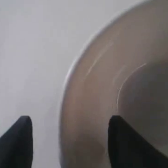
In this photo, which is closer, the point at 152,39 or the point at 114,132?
the point at 114,132

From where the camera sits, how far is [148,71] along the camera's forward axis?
0.485ft

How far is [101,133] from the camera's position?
15.1 cm

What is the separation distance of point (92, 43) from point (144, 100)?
0.163 feet

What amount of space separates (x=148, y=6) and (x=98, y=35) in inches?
1.41

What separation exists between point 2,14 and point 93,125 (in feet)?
0.31

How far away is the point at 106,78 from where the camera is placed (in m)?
0.15

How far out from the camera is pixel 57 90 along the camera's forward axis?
0.15m

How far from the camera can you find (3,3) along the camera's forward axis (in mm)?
148

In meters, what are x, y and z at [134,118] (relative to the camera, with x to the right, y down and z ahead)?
(0.032, 0.022, 0.151)

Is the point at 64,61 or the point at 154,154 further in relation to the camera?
the point at 64,61

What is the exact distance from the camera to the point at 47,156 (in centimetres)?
15.8

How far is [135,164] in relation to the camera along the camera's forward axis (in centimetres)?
8.1

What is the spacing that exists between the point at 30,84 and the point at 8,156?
7.9 centimetres

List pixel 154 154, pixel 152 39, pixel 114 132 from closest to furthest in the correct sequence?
pixel 154 154, pixel 114 132, pixel 152 39

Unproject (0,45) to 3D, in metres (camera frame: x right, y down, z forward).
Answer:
(-0.056, -0.026, 0.151)

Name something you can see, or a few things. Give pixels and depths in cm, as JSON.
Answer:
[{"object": "small white saucer", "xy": [142, 86], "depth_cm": 14.9}]

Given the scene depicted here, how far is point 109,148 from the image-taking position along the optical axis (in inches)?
4.61
